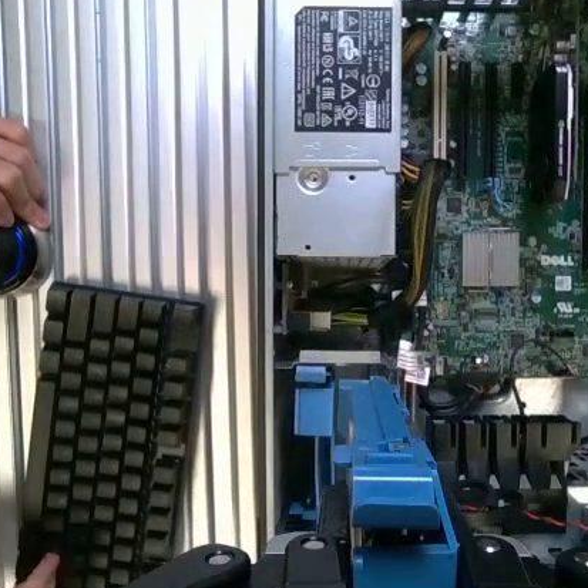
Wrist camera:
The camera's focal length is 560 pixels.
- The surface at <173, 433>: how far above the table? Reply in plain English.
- It's 3.3 cm up.
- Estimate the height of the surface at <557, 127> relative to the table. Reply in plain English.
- Its height is 8.4 cm.
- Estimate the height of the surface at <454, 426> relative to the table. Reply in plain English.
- Its height is 8.6 cm.
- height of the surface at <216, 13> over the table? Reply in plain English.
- Its height is 0.0 cm.
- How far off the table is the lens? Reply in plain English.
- The camera is at 46.3 cm.
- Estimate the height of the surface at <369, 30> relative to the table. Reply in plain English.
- Its height is 16.6 cm.
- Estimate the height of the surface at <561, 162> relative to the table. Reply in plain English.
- Its height is 8.5 cm.
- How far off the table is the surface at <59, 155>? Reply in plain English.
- Its height is 0.0 cm.
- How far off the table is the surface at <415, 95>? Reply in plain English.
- It's 1.9 cm up.
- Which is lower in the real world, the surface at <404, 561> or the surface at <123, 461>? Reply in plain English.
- The surface at <123, 461> is lower.
